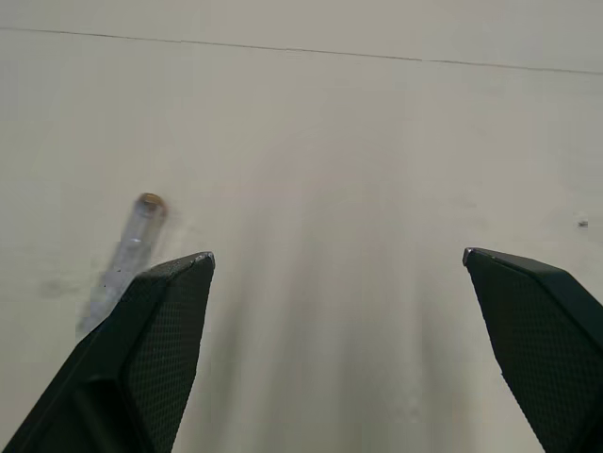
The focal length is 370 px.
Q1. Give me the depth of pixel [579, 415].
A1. about 6.1 cm

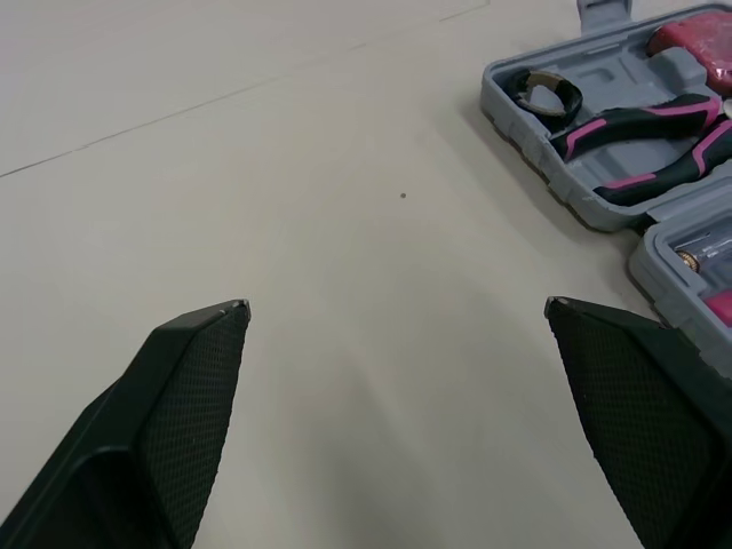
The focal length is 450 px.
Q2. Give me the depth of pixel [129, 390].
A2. about 6.2 cm

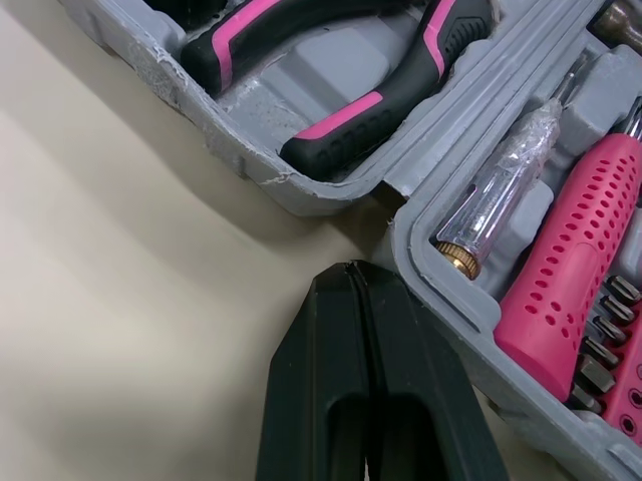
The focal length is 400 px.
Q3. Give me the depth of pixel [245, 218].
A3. about 10.0 cm

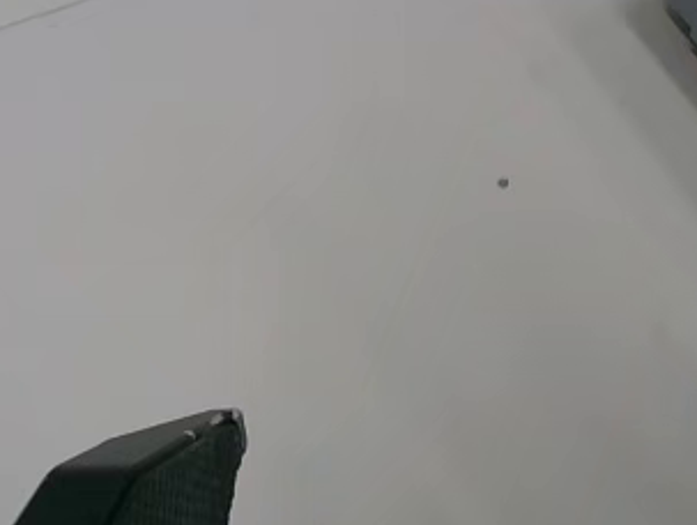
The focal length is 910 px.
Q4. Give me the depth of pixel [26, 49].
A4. about 26.9 cm

